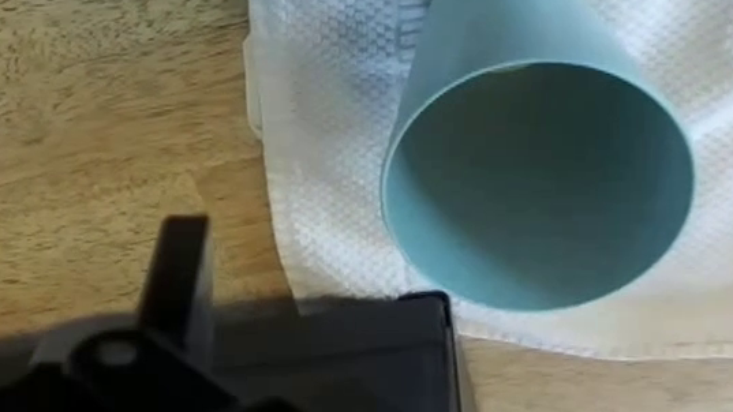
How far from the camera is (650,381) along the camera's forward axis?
1.686ft

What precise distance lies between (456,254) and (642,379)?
233 millimetres

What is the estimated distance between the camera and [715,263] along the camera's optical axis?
460 millimetres

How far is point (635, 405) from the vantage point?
0.524 meters

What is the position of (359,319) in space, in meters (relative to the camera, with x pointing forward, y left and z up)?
(0.465, 0.004, -0.052)

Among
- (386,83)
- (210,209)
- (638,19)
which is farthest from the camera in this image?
(210,209)

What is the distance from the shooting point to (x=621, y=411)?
1.724 ft

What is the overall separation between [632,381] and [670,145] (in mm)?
256

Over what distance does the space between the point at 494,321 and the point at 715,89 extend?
14.5 cm

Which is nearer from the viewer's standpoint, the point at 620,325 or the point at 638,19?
the point at 638,19

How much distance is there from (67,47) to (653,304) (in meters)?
0.290

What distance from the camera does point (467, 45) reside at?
0.289 m

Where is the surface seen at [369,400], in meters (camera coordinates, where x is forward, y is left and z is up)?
(0.440, 0.000, -0.083)

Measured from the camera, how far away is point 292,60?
41.7 centimetres

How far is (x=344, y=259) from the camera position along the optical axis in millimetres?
472

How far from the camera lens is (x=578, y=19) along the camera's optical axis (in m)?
0.299

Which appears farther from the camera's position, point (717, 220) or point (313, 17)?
point (717, 220)

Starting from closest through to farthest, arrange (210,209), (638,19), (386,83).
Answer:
(638,19)
(386,83)
(210,209)

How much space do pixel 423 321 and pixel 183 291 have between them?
331 mm

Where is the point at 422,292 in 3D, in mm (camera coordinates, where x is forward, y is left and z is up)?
(474, -25, -40)

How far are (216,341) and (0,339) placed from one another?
5.15 inches

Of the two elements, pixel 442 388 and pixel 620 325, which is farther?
pixel 620 325

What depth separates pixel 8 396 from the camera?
0.370 feet
